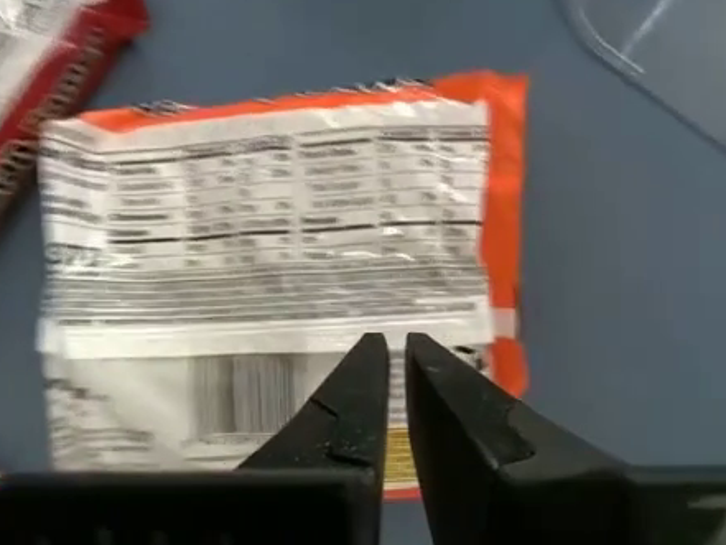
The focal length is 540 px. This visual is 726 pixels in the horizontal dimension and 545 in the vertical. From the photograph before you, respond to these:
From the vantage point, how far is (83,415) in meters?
0.133

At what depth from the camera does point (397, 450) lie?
0.131m

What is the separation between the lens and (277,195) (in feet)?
0.439

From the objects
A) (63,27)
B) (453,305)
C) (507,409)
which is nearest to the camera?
(507,409)

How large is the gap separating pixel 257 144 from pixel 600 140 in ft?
0.324

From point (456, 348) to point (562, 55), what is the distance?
9.6 centimetres

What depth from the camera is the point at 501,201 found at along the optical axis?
0.436 ft

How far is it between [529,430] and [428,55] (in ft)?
0.424

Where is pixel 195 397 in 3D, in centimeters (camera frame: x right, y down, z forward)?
(-4.2, 3.1, 13.3)

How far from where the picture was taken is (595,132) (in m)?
0.158

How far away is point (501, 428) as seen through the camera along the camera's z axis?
6.8cm

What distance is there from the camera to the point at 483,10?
163 mm

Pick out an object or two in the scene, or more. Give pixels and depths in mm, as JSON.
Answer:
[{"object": "orange packet", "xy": [283, 259], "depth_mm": 133}]

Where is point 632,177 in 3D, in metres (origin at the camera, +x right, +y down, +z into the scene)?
(0.078, -0.028, 0.156)

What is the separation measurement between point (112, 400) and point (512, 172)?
4.53 inches

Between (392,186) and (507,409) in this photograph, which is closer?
(507,409)

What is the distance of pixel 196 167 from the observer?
13.7 centimetres
